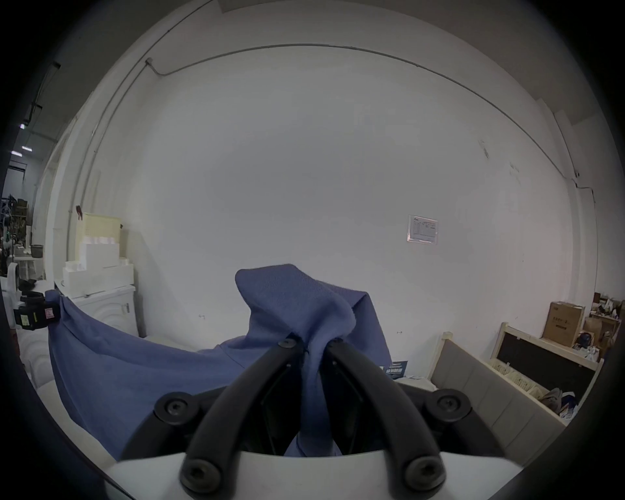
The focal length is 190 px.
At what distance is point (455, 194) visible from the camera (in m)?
0.991

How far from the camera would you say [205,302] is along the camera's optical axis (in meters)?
1.020

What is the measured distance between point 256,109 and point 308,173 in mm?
659

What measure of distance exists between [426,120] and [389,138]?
1.394 ft

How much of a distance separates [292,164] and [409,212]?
754 millimetres

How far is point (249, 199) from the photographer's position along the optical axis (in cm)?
102.0

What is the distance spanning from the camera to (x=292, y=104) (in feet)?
3.301

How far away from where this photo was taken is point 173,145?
1034 millimetres

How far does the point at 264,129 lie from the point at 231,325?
1.257 m

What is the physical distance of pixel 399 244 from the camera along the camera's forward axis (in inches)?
39.48

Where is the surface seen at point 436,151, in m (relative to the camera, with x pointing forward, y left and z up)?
(0.989, -0.862, 0.690)

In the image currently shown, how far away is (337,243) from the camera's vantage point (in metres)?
1.009

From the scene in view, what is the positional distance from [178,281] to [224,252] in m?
0.425

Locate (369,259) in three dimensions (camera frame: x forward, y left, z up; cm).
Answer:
(100.6, -31.6, -5.3)

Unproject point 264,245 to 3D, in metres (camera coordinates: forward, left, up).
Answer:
(1.017, 0.269, 0.028)

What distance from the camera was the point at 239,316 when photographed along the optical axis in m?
1.015

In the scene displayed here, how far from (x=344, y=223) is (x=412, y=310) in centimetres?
67.9

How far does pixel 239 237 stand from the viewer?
1.021m
